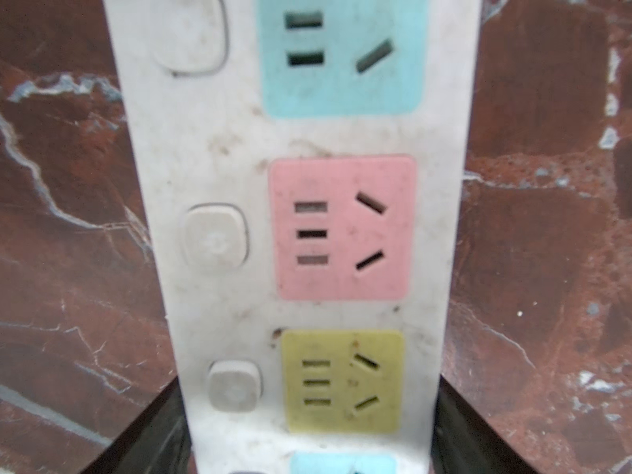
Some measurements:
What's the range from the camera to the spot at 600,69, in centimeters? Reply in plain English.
That's 8.2 centimeters.

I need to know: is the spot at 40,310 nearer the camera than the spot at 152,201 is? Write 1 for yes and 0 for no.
0

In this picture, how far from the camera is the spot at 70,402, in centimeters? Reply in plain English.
Approximately 12.0 centimeters.

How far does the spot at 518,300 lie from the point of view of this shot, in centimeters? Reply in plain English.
10.3 centimeters or so.

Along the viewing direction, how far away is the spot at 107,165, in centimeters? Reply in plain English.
I'd say 9.2 centimeters.

